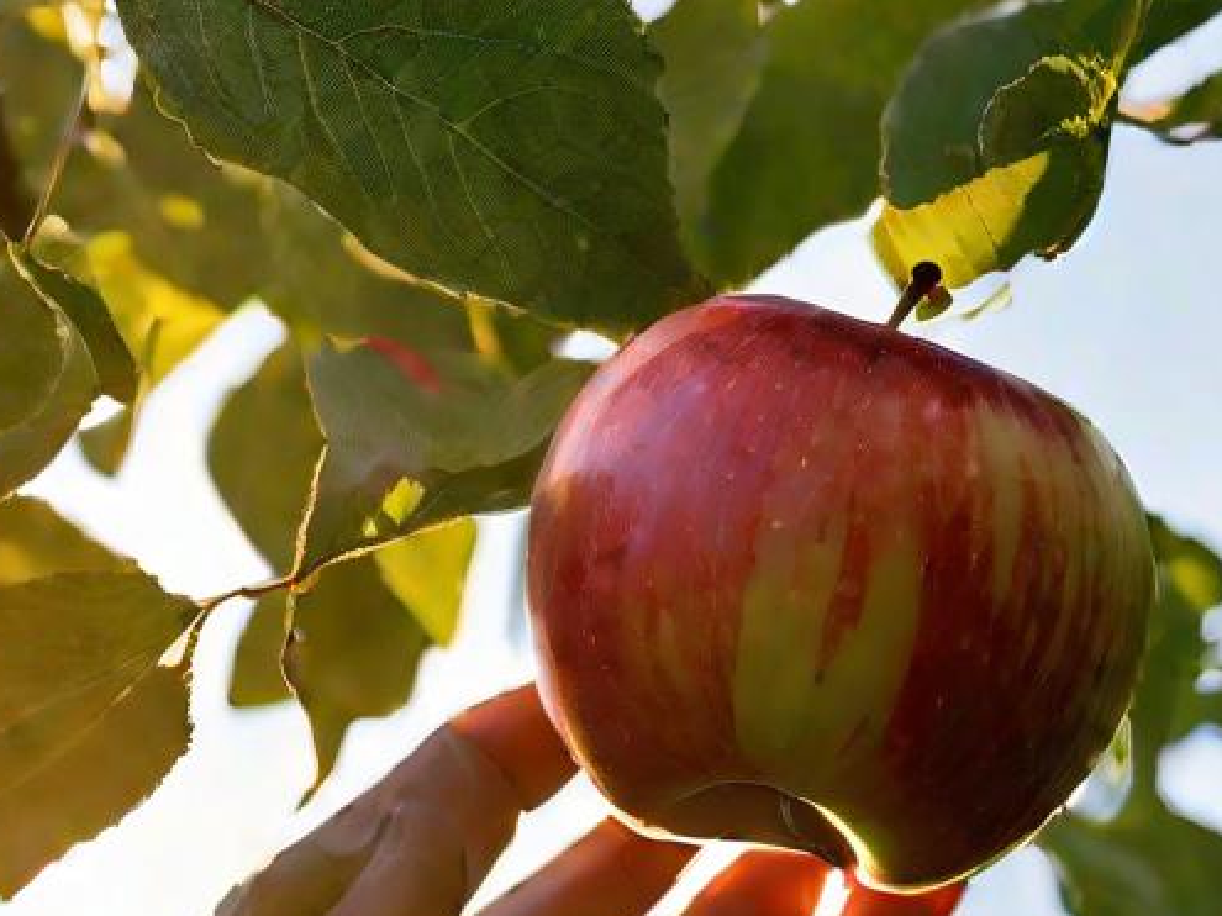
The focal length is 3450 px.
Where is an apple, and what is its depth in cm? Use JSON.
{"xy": [833, 591], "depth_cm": 47.7}
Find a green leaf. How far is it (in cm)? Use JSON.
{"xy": [403, 53], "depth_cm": 42.4}
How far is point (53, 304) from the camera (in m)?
0.456
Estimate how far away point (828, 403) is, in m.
0.478
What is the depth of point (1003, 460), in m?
0.482
